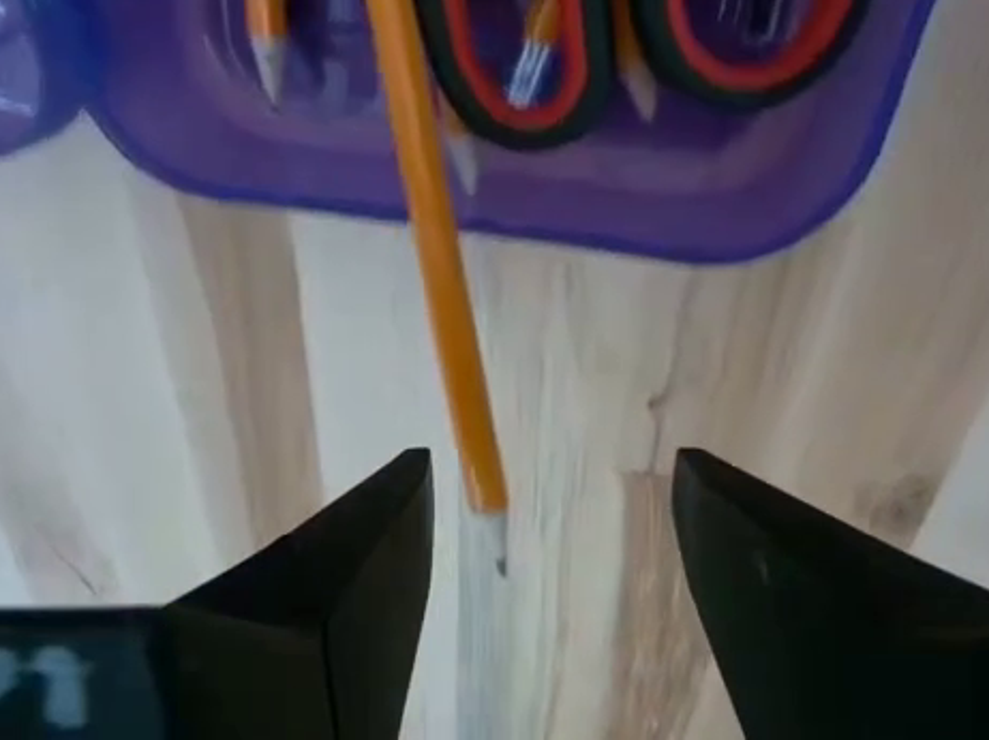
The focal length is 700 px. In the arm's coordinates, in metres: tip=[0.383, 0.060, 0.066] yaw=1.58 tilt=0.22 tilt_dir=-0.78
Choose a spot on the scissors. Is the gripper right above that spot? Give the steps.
Scissors: pixel (733, 84)
Where the gripper would land: (583, 299)
Offset right in the picture ≈ 0.024 m
Offset up in the picture ≈ 0.054 m
Picture right, in the arm's axes = (cos(yaw), sin(yaw)) = (cos(1.58), sin(1.58)) = (-0.009, 1.000)
Picture up, in the arm's axes = (-sin(yaw), cos(yaw)) = (-1.000, -0.009)
Move = offset right × picture right + offset up × picture up = 0.024 × (-0.009, 1.000) + 0.054 × (-1.000, -0.009) = (-0.054, 0.024) m
New position = tip + move = (0.383, 0.060) + (-0.054, 0.024) = (0.329, 0.084) m
Distance to move = √((-0.054)² + 0.024²) = 0.059 m
Lined up (within 0.02 m)? 0.059 ≥ 0.02, so no
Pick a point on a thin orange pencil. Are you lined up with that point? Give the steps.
Thin orange pencil: pixel (270, 24)
Where the gripper would land: (583, 299)
Offset right in the picture ≈ -0.065 m
Offset up in the picture ≈ 0.063 m
Picture right, in the arm's axes = (cos(yaw), sin(yaw)) = (cos(1.58), sin(1.58)) = (-0.009, 1.000)
Picture up, in the arm's axes = (-sin(yaw), cos(yaw)) = (-1.000, -0.009)
Move = offset right × picture right + offset up × picture up = -0.065 × (-0.009, 1.000) + 0.063 × (-1.000, -0.009) = (-0.062, -0.066) m
New position = tip + move = (0.383, 0.060) + (-0.062, -0.066) = (0.321, -0.006) m
Distance to move = √((-0.062)² + (-0.066)²) = 0.091 m
Lined up (within 0.02 m)? 0.091 ≥ 0.02, so no
